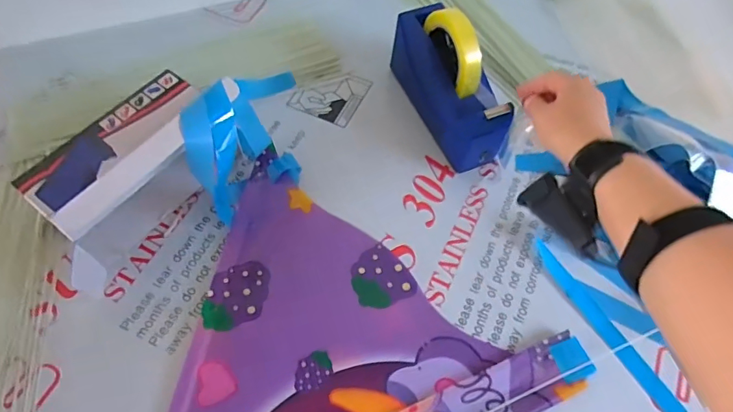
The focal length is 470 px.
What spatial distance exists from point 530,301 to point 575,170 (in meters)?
0.19

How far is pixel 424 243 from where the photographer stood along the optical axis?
0.56 meters

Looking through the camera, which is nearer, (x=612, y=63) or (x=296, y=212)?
(x=296, y=212)

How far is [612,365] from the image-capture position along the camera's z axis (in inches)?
19.26

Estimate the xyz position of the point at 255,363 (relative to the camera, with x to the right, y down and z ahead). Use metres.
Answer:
(-0.112, 0.159, 0.478)

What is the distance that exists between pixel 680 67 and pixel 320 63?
512 millimetres

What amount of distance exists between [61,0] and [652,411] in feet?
5.78

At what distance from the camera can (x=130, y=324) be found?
0.50m

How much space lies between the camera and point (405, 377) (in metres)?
0.48

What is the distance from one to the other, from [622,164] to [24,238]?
61.4 centimetres

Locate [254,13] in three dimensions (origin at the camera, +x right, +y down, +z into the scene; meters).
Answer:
(-0.181, -0.312, 0.765)

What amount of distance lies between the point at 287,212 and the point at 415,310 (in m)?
0.19

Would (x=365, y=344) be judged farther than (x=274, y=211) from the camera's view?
No

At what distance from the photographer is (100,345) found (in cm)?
48.7

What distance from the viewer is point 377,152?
61.7cm

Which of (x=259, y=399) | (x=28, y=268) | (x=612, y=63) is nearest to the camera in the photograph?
(x=259, y=399)

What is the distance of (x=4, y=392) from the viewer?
18.38 inches

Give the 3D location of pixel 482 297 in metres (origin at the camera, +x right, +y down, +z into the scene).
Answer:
(0.128, 0.101, 0.525)

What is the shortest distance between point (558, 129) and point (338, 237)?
0.863 feet

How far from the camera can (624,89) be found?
0.67 metres

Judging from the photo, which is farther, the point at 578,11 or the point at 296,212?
the point at 578,11

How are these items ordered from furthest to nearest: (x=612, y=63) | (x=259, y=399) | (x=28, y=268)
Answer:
(x=612, y=63), (x=28, y=268), (x=259, y=399)

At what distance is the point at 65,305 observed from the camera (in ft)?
1.68
